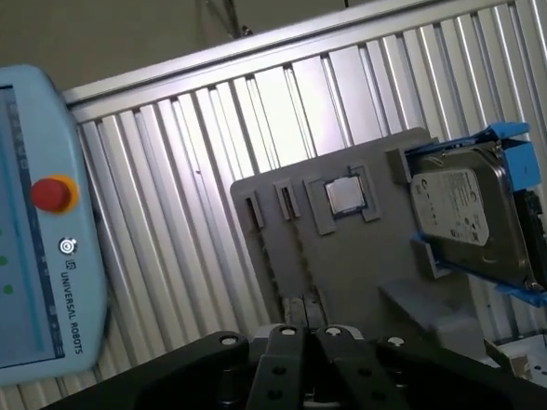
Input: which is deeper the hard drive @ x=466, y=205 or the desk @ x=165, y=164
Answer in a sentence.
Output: Of the hard drive @ x=466, y=205 and the desk @ x=165, y=164, the more distant from the viewpoint is the desk.
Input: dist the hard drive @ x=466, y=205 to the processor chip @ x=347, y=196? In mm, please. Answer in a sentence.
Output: The real-world distance between the hard drive @ x=466, y=205 and the processor chip @ x=347, y=196 is approximately 114 millimeters.
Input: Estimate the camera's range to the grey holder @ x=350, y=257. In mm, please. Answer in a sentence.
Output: The camera's distance to the grey holder @ x=350, y=257 comes out to 373 millimeters.
